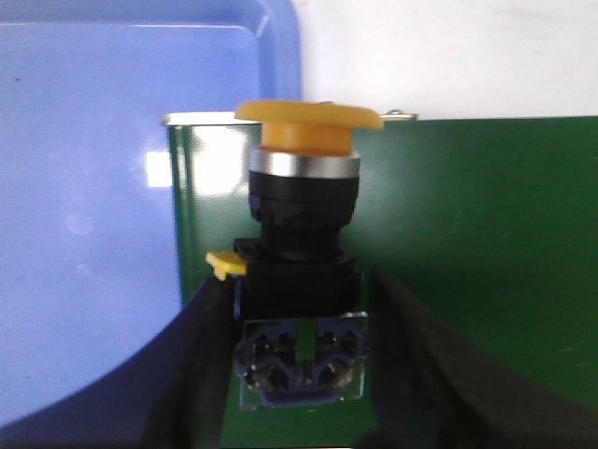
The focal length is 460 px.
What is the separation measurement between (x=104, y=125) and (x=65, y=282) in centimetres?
9.5

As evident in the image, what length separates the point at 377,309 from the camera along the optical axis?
11.7 centimetres

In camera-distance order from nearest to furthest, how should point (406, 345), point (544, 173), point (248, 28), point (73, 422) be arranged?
point (73, 422) → point (406, 345) → point (544, 173) → point (248, 28)

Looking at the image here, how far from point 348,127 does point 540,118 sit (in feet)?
0.41

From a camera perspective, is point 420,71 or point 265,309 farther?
point 420,71

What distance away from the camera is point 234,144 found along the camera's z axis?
19.8 cm

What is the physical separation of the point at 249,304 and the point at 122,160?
184 mm

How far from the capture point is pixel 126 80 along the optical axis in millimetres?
260

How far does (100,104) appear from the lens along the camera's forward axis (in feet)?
0.85

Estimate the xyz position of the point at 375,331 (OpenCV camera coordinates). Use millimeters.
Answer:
(19, 33, 119)

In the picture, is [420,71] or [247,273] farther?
[420,71]

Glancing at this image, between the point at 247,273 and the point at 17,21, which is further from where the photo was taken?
the point at 17,21

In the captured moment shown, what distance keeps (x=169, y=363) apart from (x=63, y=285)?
22.8 centimetres

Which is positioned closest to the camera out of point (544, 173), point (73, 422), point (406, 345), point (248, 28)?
point (73, 422)

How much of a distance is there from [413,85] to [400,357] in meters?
0.20

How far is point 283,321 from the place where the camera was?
114mm

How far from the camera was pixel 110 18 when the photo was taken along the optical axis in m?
0.25

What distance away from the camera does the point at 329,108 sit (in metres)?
0.11

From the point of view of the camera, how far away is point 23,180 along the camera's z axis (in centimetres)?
26.5

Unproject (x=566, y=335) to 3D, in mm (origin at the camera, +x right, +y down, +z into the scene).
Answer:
(121, 59, 209)

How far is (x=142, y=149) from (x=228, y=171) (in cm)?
8.9

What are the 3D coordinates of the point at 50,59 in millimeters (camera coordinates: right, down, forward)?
(-139, -80, 258)

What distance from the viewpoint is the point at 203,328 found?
9.0cm
